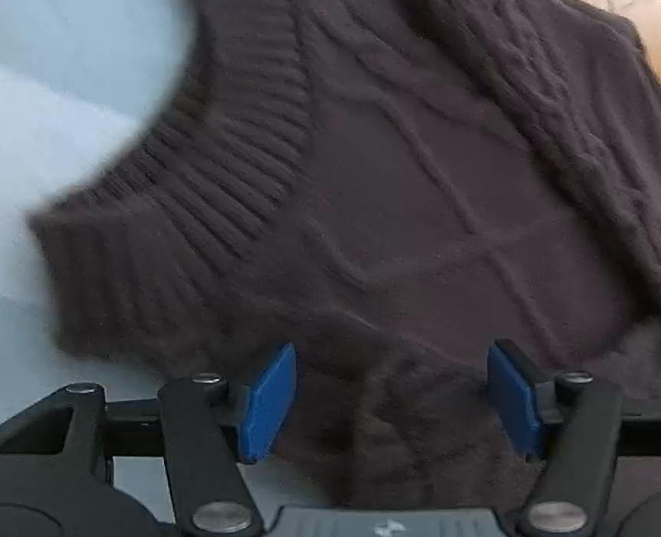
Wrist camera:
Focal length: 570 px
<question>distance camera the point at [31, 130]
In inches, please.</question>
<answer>6.0</answer>
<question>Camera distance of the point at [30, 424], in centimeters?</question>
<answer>8.5</answer>
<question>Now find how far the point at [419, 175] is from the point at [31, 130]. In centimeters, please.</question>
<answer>13.7</answer>
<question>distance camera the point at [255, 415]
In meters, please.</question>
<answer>0.100</answer>
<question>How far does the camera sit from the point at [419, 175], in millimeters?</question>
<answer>207</answer>
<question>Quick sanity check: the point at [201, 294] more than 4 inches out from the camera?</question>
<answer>yes</answer>
